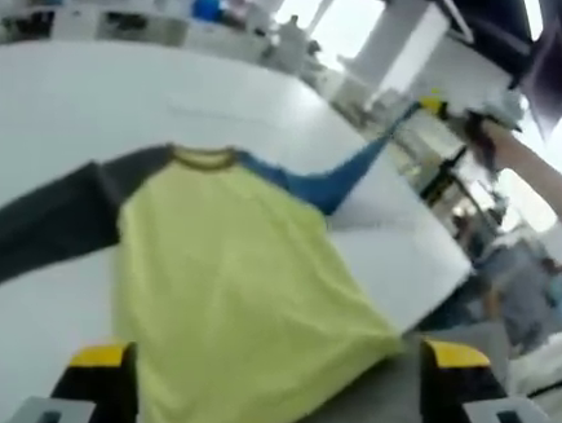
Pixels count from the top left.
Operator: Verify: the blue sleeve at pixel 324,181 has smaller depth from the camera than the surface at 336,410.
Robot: No
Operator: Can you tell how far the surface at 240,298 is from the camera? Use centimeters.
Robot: 29.6 centimeters
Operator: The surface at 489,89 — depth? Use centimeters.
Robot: 320.5 centimeters
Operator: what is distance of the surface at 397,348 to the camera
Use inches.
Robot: 12.3 inches
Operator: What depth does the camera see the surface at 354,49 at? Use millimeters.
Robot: 4217 millimeters
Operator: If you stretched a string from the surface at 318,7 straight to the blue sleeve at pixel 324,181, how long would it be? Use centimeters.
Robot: 583.3 centimeters
